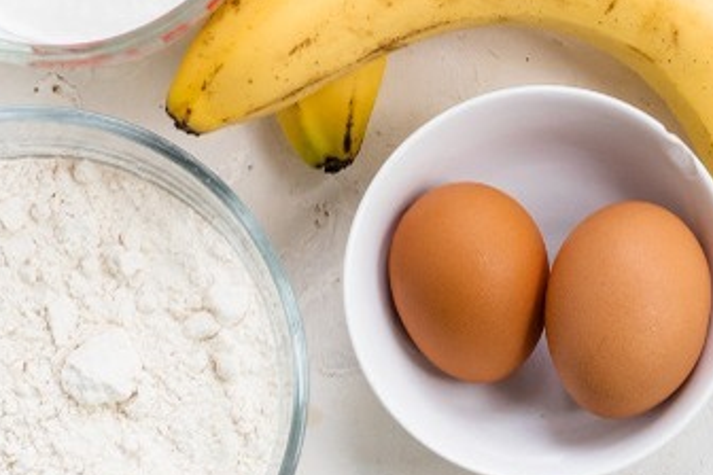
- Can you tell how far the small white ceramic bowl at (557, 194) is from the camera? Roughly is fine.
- The small white ceramic bowl at (557, 194) sits about 70 cm away.
